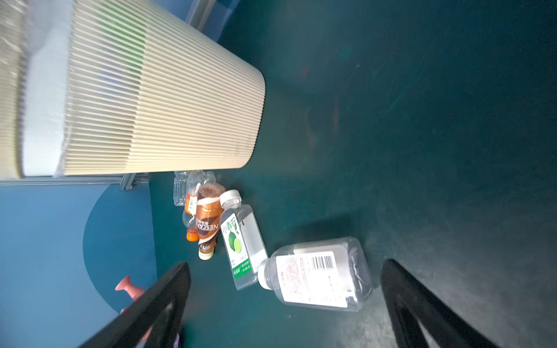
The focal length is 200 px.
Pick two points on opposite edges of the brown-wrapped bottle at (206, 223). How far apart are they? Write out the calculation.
True size: about 16.7 cm
Edge pixels: (201, 259), (212, 183)
Apparent size = sqrt((212 - 201)^2 + (259 - 183)^2) = 77 px
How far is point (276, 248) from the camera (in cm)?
33.0
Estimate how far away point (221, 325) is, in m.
0.422
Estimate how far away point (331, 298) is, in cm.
21.1
